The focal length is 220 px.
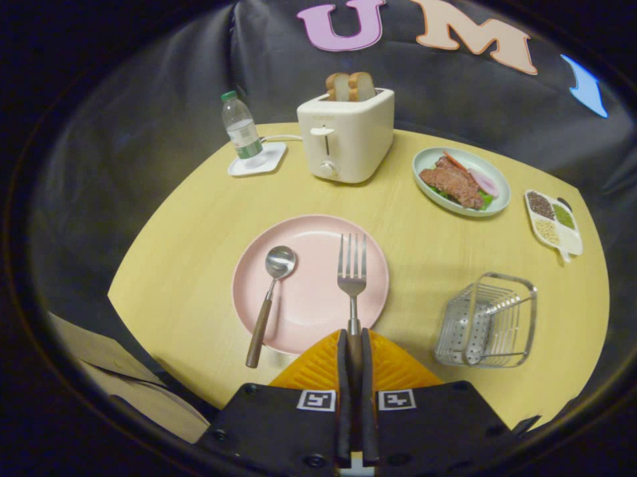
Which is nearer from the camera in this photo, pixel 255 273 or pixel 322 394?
pixel 322 394

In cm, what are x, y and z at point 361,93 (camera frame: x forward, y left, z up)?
(30.6, -6.1, 30.5)

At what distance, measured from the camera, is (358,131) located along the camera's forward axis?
0.29 metres

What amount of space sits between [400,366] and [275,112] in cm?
97.1

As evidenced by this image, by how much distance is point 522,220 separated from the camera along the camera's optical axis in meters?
0.27

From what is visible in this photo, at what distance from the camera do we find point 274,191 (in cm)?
43.0

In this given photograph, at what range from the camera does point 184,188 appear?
0.53m

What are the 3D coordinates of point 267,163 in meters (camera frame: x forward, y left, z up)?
(0.501, 0.133, 0.210)

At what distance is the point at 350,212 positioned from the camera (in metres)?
0.36

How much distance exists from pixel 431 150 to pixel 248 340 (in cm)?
53.4

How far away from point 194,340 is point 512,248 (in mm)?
558

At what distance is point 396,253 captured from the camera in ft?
0.98

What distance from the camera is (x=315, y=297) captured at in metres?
0.28

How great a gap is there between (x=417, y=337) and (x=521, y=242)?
0.27 m

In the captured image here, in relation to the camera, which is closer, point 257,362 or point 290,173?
point 257,362

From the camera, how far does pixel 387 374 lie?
77 millimetres

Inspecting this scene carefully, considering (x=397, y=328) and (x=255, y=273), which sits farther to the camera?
(x=255, y=273)
